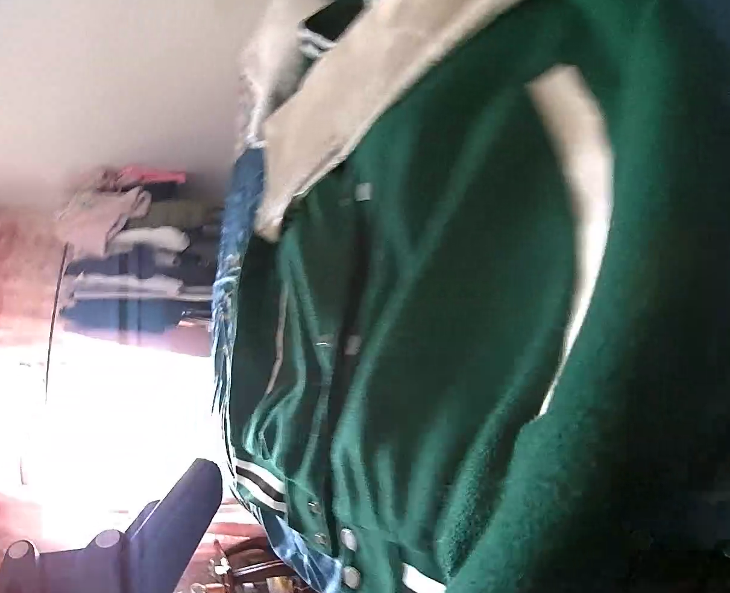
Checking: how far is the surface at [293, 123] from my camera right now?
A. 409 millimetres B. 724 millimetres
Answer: A
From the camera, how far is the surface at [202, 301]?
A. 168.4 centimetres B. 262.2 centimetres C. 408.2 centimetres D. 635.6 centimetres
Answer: A
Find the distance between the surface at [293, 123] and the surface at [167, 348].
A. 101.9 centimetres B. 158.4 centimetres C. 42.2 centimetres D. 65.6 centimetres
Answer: B
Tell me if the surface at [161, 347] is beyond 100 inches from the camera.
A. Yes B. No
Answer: B
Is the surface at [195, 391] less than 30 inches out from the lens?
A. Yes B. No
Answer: B
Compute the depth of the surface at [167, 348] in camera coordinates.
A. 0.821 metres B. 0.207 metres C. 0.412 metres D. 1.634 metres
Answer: D
